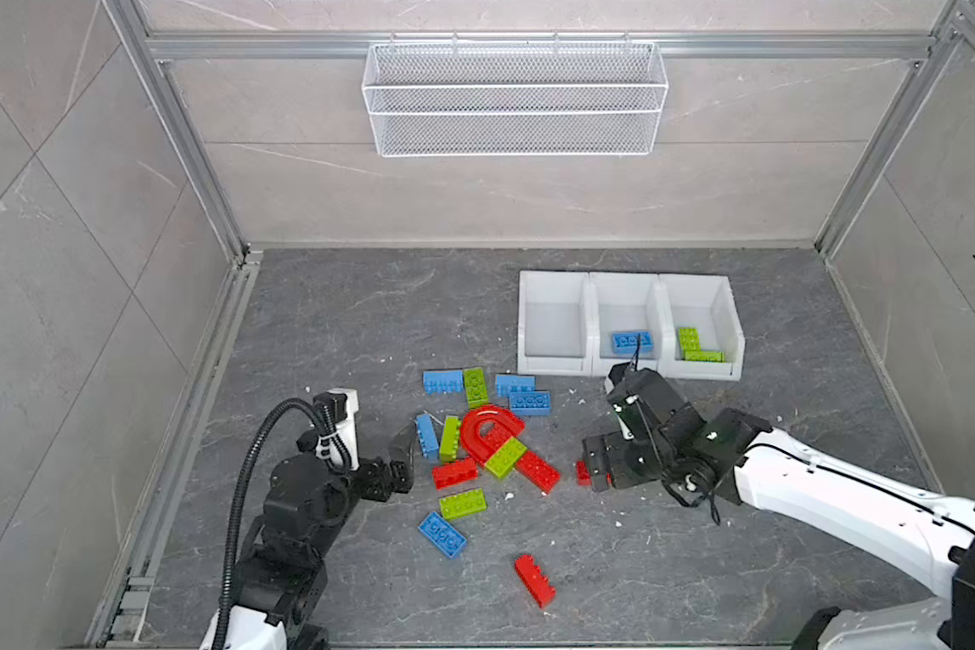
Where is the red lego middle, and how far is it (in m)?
(543, 475), 0.915 m
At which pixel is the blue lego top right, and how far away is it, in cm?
(526, 404), 98.7 cm
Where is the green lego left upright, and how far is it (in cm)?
(450, 441), 93.8 cm
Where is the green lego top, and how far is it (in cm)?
(475, 379), 101.7 cm
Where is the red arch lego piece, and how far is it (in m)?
(484, 431), 0.972 m
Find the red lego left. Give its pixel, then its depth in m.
(459, 470), 0.919 m
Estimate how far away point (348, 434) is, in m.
0.717
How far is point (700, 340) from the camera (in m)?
1.090
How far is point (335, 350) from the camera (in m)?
1.077
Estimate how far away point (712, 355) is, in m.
1.052
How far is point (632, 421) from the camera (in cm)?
67.0
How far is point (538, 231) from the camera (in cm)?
124.5
